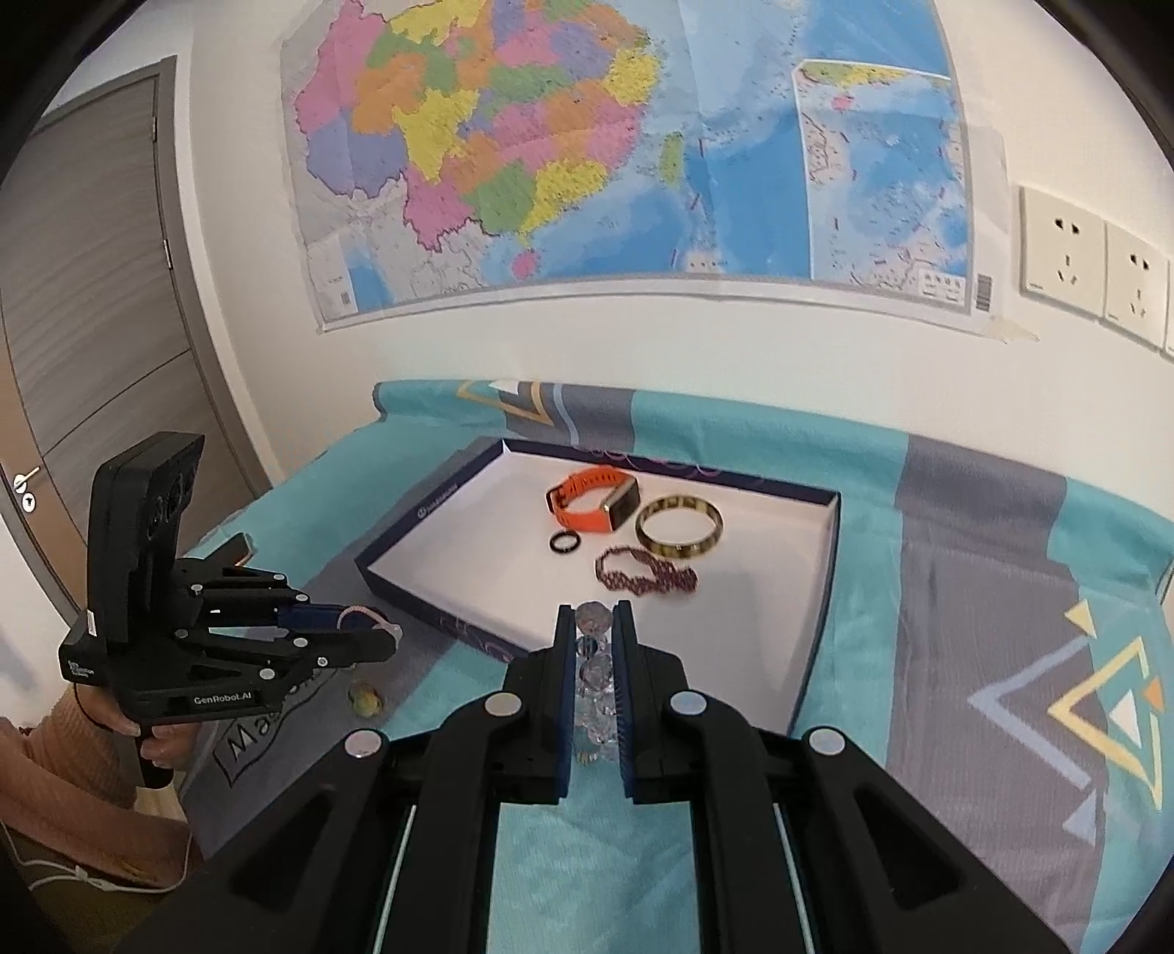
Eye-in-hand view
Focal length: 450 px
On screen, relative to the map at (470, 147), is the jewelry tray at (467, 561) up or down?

Down

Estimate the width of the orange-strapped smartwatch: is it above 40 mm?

Yes

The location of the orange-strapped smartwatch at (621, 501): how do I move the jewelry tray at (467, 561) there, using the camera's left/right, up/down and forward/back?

Right: 113 mm / up: 44 mm / forward: 1 mm

